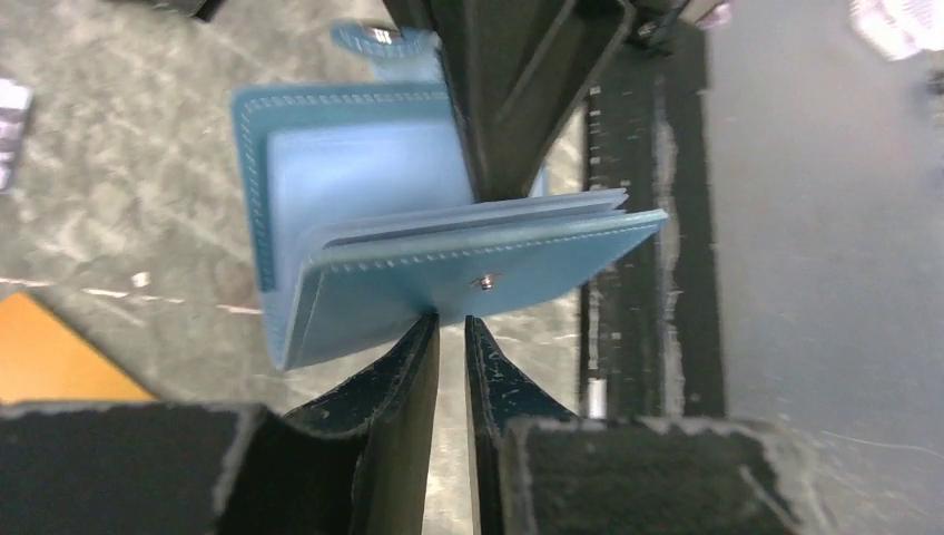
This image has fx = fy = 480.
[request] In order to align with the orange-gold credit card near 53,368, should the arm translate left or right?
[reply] left
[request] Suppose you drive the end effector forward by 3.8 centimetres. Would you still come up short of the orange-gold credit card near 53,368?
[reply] no
